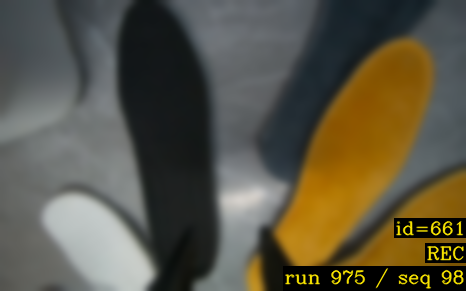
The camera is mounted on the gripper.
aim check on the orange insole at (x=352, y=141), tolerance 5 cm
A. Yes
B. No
B.
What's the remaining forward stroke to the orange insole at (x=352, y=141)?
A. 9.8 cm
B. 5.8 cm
B.
